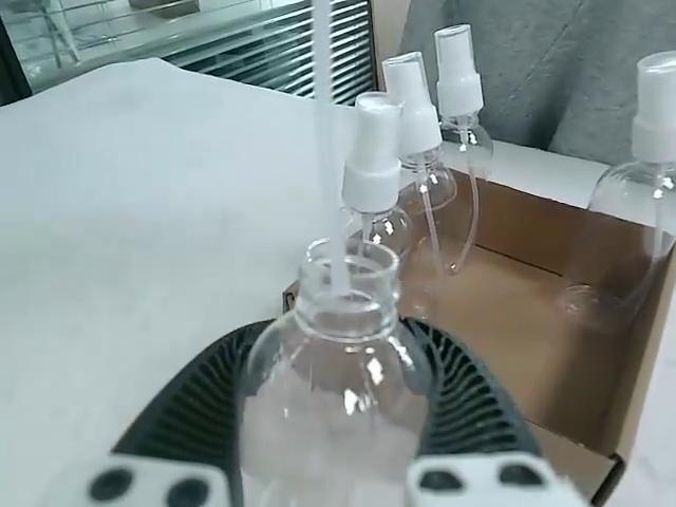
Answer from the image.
From the camera's viewpoint, the closer of the spot at (71, 142) and the brown cardboard box located at (549, 226) is the brown cardboard box located at (549, 226).
From the camera's viewpoint, the closer of the spot at (504, 306) and the spot at (230, 99) is the spot at (504, 306).
From the camera's viewpoint, the closer of the spot at (627, 30) and the spot at (112, 70) is the spot at (627, 30).
From the camera's viewpoint, the closer of the spot at (369, 216) and the spot at (171, 251) is the spot at (369, 216).
A string stretched from the spot at (112, 70) to the brown cardboard box located at (549, 226) would measure 603 millimetres.
The distance separating the spot at (369, 216) and the spot at (627, 30) is roughly 338 millimetres.
